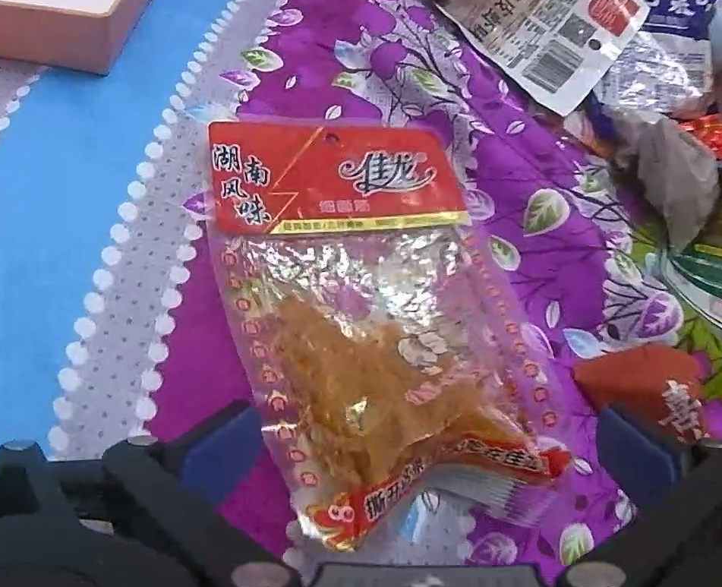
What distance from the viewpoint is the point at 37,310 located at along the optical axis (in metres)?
0.161

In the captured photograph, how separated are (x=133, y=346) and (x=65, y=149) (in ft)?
0.273

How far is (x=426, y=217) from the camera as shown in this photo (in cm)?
20.7

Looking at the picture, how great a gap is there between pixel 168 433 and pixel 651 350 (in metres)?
0.179

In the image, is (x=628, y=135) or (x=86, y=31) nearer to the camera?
(x=86, y=31)

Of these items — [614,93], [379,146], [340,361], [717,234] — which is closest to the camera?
[340,361]

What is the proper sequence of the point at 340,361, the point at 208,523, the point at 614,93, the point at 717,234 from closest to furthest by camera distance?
1. the point at 208,523
2. the point at 340,361
3. the point at 717,234
4. the point at 614,93

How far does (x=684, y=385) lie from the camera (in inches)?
7.48

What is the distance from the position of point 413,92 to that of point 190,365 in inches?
6.18

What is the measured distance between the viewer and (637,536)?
0.065 metres

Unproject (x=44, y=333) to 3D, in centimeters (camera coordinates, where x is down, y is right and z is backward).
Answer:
(1.3, -10.0, -15.9)

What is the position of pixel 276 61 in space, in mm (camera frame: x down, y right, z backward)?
(-106, -41, -246)

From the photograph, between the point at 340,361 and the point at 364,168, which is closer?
the point at 340,361

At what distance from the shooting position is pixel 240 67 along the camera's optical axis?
23.8 cm

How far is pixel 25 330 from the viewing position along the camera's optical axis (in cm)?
15.7

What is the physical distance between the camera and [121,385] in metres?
0.161

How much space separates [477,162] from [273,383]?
0.137 meters

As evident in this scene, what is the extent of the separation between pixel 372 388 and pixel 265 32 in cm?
18.6

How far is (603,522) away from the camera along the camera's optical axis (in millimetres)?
188

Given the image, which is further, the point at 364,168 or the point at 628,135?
the point at 628,135

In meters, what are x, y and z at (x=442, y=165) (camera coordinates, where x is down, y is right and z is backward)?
(-0.052, 0.033, -0.225)

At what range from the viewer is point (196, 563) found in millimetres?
65

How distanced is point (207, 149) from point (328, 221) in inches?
2.24
